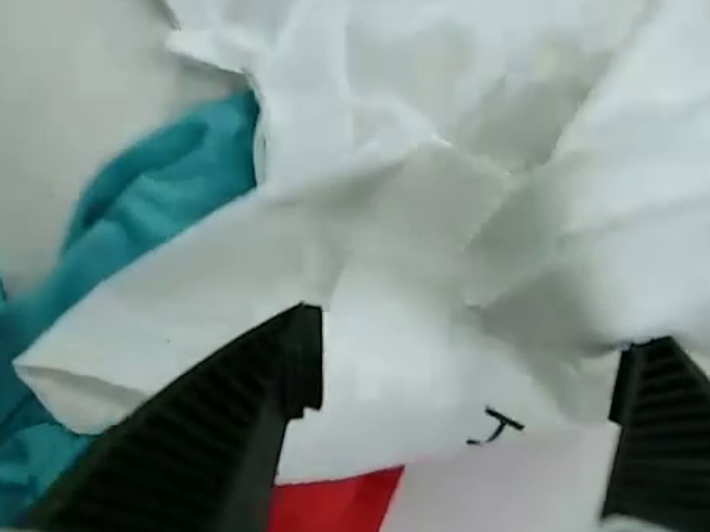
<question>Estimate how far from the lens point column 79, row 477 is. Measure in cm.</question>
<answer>9.0</answer>
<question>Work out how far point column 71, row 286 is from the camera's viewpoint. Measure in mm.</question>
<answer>287</answer>
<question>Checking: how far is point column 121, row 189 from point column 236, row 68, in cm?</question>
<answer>7.2</answer>
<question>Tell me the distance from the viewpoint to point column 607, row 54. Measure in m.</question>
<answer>0.274</answer>
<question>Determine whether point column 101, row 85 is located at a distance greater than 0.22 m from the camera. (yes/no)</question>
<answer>yes</answer>
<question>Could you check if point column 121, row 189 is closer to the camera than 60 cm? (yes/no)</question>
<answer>yes</answer>
